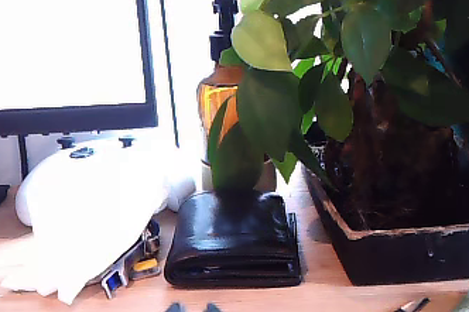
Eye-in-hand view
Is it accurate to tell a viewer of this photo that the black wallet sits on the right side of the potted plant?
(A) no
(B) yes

(A) no

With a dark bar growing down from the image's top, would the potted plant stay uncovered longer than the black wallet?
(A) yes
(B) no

(B) no

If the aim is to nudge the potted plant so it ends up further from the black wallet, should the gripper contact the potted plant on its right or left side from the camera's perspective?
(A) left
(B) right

(A) left

